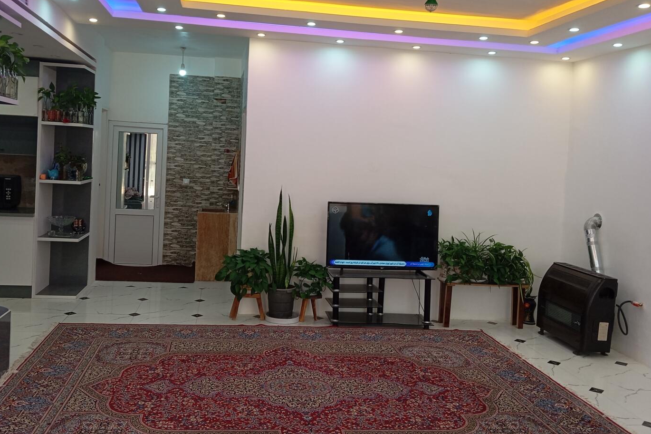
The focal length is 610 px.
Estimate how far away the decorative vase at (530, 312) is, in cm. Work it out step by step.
Endpoints: (530, 296), (530, 325)
Physical size ≈ 30.2 cm
Size in the image = 325 - 296 = 29 px
Distance from the camera = focal length × physical size / size in the image = 610 × 30.2 / 29 = 635.2 cm
